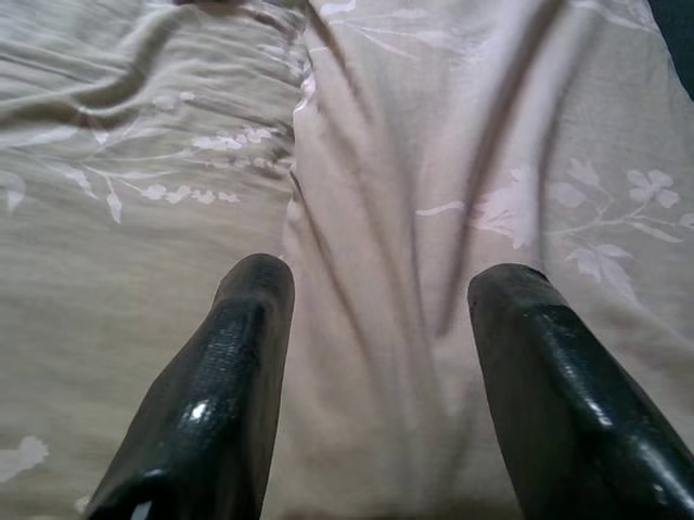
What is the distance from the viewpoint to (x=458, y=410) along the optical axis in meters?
0.18

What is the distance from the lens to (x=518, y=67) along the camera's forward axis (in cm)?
33.2

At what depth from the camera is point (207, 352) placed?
62 millimetres

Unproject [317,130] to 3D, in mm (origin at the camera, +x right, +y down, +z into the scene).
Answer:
(-22, -87, 292)

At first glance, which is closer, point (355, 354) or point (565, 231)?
point (355, 354)

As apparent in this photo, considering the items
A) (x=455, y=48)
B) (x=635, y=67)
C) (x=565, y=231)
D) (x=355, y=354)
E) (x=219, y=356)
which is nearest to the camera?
(x=219, y=356)

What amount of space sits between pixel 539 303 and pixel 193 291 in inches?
9.67

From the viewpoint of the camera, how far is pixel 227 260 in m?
0.30

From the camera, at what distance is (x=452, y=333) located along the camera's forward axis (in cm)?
19.5

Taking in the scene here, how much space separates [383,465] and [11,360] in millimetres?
203

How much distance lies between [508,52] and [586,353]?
1.113 feet

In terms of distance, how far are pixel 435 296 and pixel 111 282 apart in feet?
0.65

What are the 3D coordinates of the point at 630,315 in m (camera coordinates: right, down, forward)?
(0.149, 0.030, 0.229)

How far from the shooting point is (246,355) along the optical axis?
2.45 inches

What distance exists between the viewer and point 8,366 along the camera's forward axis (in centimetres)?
22.7

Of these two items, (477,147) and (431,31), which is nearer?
(477,147)

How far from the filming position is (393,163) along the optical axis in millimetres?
251

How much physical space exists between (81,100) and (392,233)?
272 millimetres

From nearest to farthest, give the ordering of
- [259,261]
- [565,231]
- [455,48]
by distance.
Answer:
[259,261], [565,231], [455,48]

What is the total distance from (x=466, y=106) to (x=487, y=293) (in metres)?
0.23

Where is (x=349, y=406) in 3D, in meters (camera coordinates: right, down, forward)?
(0.000, 0.064, 0.190)

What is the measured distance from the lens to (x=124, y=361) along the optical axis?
24.7cm

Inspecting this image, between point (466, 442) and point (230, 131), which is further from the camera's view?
point (230, 131)
